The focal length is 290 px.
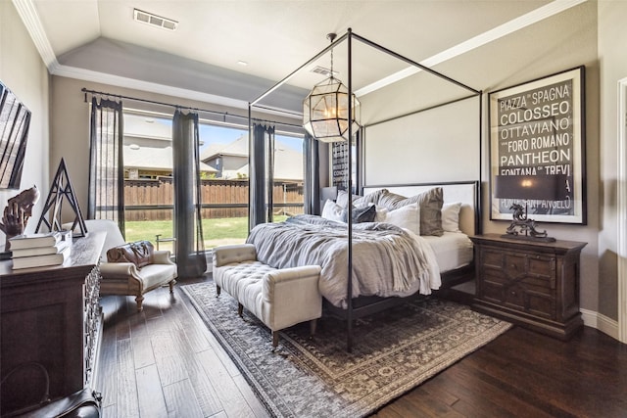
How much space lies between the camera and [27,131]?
7.90 feet

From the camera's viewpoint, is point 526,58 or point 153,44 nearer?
point 526,58

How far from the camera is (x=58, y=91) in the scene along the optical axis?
3.69 meters

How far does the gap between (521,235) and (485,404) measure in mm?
1975

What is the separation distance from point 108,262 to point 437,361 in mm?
3425

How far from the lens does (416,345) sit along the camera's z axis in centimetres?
240

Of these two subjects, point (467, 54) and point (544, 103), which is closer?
point (544, 103)

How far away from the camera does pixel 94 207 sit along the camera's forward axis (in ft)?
12.6

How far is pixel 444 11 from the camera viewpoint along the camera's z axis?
3.03 m

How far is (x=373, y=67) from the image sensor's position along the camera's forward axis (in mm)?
4418

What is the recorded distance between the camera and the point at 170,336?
256 cm

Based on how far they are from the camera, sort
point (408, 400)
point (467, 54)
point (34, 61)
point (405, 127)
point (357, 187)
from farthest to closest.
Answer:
point (357, 187) > point (405, 127) > point (467, 54) > point (34, 61) > point (408, 400)

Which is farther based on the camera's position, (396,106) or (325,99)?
(396,106)

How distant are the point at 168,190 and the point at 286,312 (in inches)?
129

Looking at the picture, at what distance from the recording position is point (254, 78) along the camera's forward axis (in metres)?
4.88

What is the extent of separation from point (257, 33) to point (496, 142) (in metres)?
3.16

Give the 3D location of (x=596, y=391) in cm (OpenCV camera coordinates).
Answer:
(178, 115, 182)

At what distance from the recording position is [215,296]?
357 cm

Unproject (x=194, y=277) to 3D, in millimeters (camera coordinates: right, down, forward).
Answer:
(-1844, 1062, 4469)

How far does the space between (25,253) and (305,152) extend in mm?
4850

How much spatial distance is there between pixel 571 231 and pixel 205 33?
15.1 feet

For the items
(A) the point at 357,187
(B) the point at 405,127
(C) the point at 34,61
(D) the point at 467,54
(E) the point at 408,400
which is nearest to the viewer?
(E) the point at 408,400

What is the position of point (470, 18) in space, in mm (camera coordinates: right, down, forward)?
(1716, -2085, 3148)
